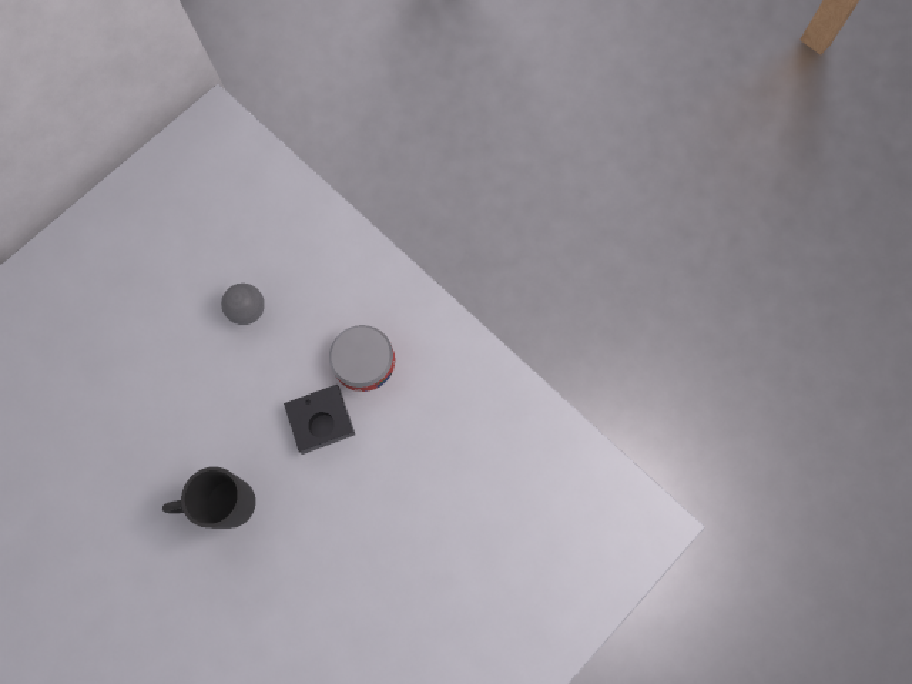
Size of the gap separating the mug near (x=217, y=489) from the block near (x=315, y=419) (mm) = 75
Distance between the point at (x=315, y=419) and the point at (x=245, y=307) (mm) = 175
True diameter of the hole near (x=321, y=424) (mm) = 34
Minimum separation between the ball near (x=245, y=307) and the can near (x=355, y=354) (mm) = 108
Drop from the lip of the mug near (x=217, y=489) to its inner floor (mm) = 74
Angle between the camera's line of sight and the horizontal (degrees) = 73
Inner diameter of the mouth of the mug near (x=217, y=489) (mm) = 63
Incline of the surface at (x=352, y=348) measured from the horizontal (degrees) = 0
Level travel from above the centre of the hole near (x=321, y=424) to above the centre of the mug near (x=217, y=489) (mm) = 152
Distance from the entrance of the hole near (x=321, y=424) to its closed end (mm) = 19
